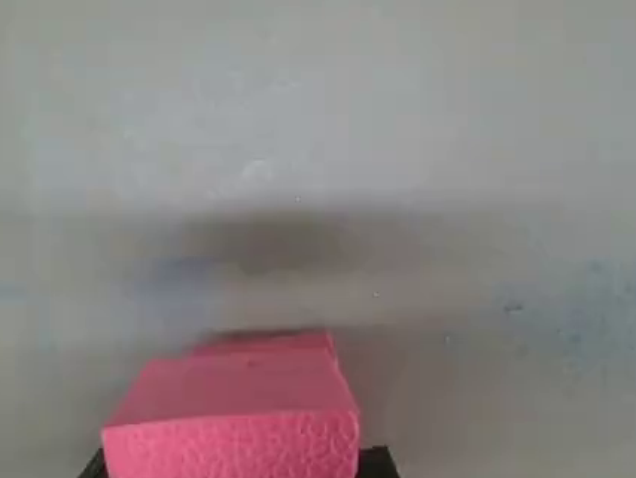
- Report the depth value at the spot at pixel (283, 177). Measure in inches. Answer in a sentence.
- The distance from the camera to the spot at pixel (283, 177) comes out to 9.9 inches.
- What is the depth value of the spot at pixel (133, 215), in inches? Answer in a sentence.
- From the lens, the spot at pixel (133, 215) is about 9.7 inches away.
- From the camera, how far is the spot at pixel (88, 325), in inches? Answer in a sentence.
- The spot at pixel (88, 325) has a depth from the camera of 9.8 inches.
